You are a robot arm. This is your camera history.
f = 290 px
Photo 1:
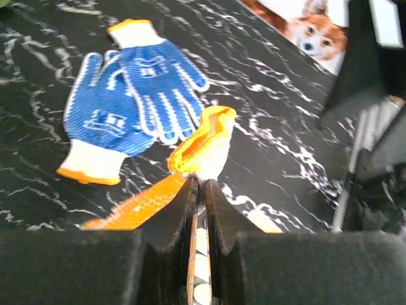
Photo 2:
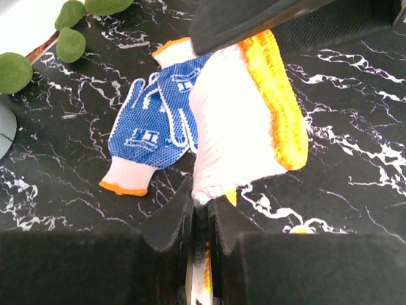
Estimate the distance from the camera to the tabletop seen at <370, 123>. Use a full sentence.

The tabletop seen at <370, 123> has a depth from the camera of 41.2 centimeters.

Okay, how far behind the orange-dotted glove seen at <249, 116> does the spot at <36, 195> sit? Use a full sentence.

The depth of the spot at <36, 195> minus the depth of the orange-dotted glove seen at <249, 116> comes out to 33.6 centimeters.

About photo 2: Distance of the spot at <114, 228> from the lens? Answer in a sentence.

The distance from the camera to the spot at <114, 228> comes out to 39.8 centimeters.

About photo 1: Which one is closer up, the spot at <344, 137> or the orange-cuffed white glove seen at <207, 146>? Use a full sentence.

Between the spot at <344, 137> and the orange-cuffed white glove seen at <207, 146>, the one more in the foreground is the orange-cuffed white glove seen at <207, 146>.

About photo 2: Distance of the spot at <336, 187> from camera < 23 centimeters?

Nope.

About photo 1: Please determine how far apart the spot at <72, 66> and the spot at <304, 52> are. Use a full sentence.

The vector from the spot at <72, 66> to the spot at <304, 52> has a length of 48.5 centimeters.

